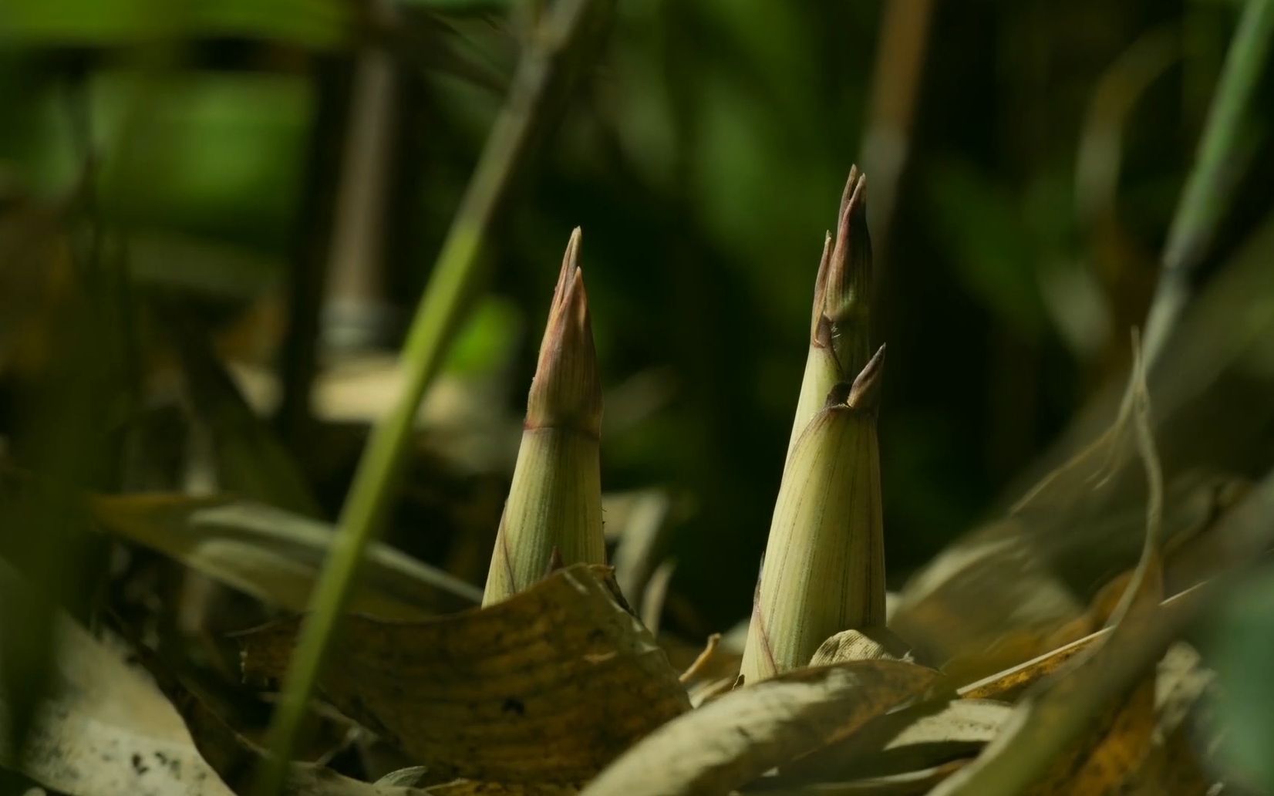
A straight line from the blurred green leaf @ 277,551 to the dry fallen leaf @ 500,683 would be 87 mm long.
Comparing the blurred green leaf @ 277,551 with the dry fallen leaf @ 500,683, the object at greater depth is the blurred green leaf.
